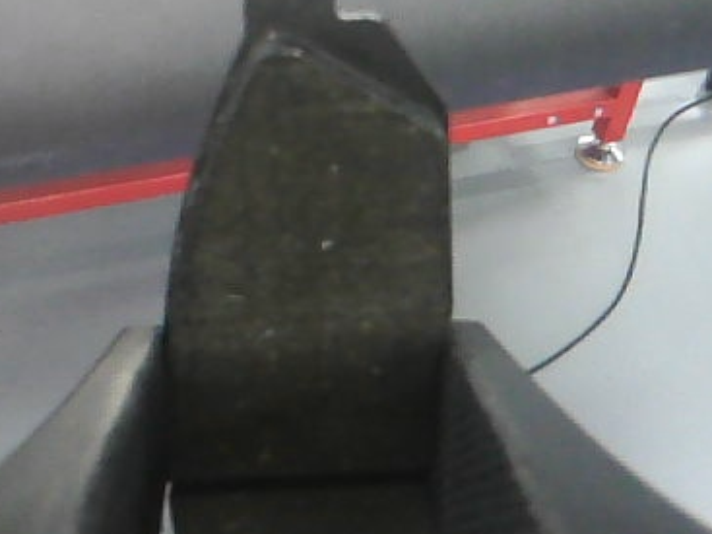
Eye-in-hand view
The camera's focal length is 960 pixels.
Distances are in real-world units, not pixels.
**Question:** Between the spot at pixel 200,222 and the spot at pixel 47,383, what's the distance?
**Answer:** Approximately 125.1 centimeters.

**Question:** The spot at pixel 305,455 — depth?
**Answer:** Roughly 12.2 centimeters from the viewpoint.

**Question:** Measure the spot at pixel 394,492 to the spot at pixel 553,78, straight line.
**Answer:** My estimate is 53.4 centimeters.

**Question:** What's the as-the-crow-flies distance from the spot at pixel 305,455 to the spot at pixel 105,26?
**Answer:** Close to 49.1 centimeters.

